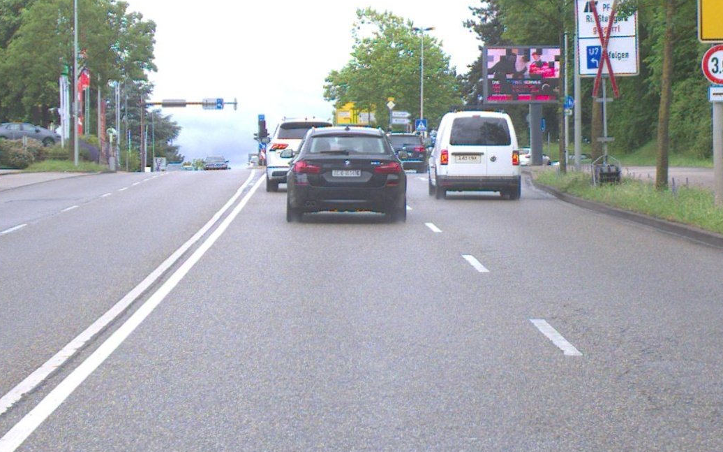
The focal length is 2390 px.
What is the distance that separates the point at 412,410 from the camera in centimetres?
1256

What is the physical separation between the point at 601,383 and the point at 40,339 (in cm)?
455

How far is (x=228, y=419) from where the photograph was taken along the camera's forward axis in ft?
39.8

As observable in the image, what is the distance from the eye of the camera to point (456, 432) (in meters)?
11.9

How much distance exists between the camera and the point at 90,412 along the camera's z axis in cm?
1257

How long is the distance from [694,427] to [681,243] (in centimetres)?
1749

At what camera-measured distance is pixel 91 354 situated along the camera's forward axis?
15568 mm

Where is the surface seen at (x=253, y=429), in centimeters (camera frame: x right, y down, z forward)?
(-53, 100, 1180)

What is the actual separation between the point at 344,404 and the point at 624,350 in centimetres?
347

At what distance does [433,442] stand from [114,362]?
4176 millimetres

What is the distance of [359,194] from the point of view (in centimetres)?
3558

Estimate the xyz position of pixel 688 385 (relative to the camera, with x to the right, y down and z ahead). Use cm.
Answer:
(191, 92, 1401)

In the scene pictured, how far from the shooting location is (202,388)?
13.7 meters

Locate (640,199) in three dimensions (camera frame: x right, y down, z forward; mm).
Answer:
(4741, -442, 40472)

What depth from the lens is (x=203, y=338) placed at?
16.7 m

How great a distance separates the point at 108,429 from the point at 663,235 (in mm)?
20061

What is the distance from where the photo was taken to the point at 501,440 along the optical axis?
11.5 m
